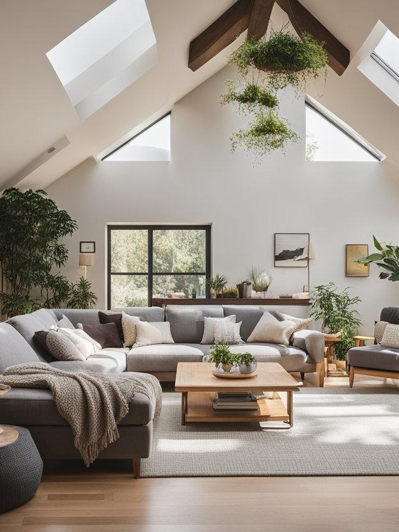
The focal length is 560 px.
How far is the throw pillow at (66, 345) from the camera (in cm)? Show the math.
Edge pixels: (46, 331), (85, 360)
Physical span ≈ 43.4 cm
Span in pixels = sqrt((85 - 46)^2 + (360 - 331)^2) = 49 px
Distance = focal length * physical span / span in pixels = 560 * 43.4 / 49 = 496.0 cm
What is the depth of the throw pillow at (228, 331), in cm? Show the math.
Edge pixels: (214, 341), (243, 341)
Physical span ≈ 34.3 cm
Span in pixels = 243 - 214 = 29 px
Distance = focal length * physical span / span in pixels = 560 * 34.3 / 29 = 662.3 cm
